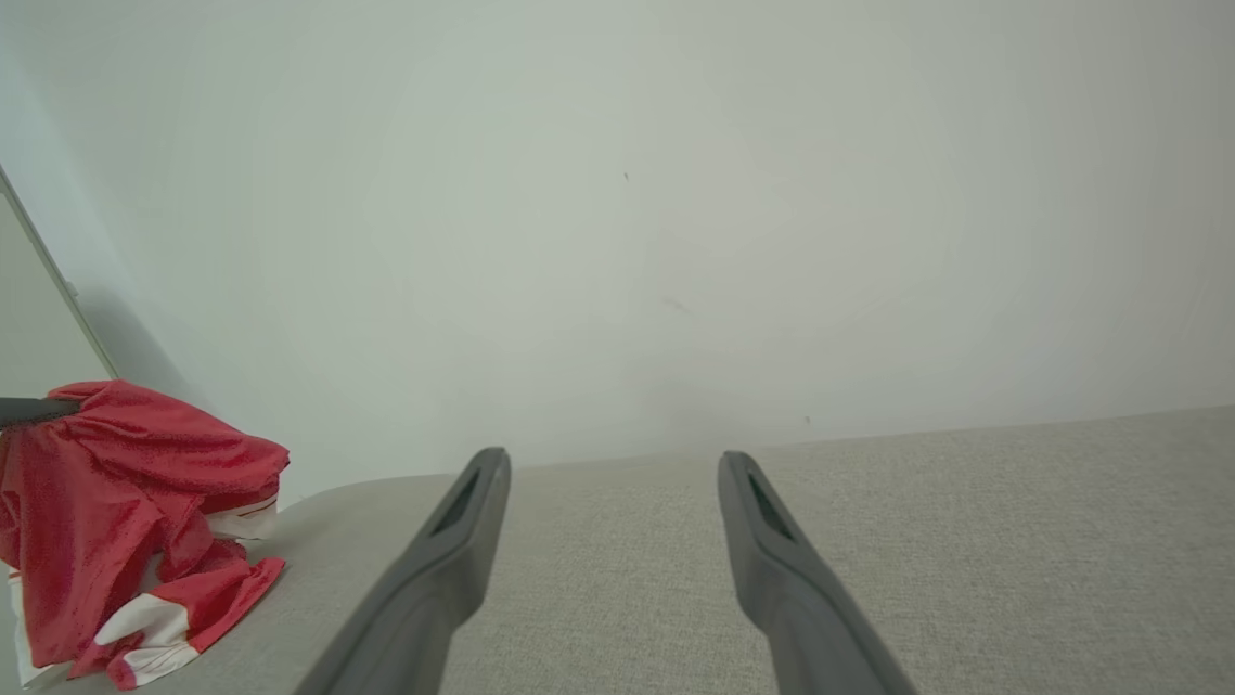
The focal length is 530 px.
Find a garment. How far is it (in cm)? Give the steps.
Location: (118, 480)
Edges: (111, 678), (154, 392)
Apparent size = sqrt((154 - 111)^2 + (678 - 392)^2) = 289 px
Physical size: about 20.9 cm
Depth = focal length * physical size / apparent size = 530 * 20.9 / 289 = 38.3 cm
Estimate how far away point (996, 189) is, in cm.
50.7
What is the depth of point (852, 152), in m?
0.533
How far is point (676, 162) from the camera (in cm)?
59.0
